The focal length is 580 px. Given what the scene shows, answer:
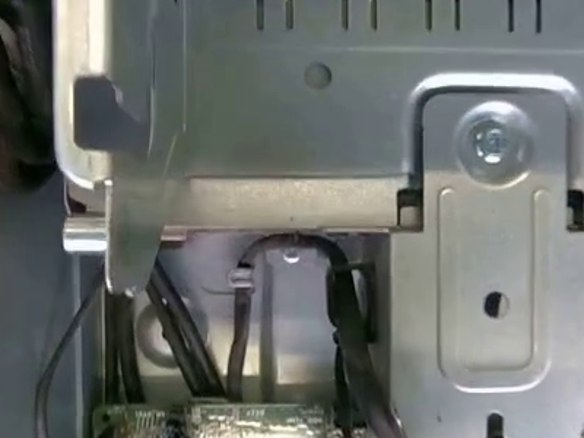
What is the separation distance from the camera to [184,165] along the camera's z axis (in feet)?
0.428

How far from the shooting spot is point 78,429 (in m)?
0.199

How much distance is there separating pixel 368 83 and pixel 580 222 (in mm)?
60

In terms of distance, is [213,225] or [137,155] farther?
[213,225]

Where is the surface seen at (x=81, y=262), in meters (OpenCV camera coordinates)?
(-0.074, 0.015, 0.204)

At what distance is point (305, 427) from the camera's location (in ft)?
0.686

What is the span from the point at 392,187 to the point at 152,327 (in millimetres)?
129

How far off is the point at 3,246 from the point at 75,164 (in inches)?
3.78

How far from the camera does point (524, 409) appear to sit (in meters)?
0.129

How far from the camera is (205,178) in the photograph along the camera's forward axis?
0.131 meters

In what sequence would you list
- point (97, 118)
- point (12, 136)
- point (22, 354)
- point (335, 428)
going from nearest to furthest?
point (97, 118) → point (12, 136) → point (22, 354) → point (335, 428)

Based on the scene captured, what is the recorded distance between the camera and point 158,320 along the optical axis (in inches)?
8.76

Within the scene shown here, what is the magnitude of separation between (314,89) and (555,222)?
6.3 cm

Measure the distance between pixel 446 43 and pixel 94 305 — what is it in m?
0.156

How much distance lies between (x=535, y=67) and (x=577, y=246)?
4.2cm

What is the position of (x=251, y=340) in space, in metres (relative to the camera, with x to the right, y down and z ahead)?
(-0.016, 0.048, 0.225)

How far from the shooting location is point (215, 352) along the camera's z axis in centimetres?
22.5

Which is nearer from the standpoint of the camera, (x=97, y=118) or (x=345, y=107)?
(x=97, y=118)

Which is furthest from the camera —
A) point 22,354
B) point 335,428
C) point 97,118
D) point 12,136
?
point 335,428

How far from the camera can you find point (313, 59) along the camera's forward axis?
0.433 feet

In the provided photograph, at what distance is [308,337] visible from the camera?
0.736 ft

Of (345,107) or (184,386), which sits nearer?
(345,107)

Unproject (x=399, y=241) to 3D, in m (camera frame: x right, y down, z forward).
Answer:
(0.024, 0.005, 0.131)
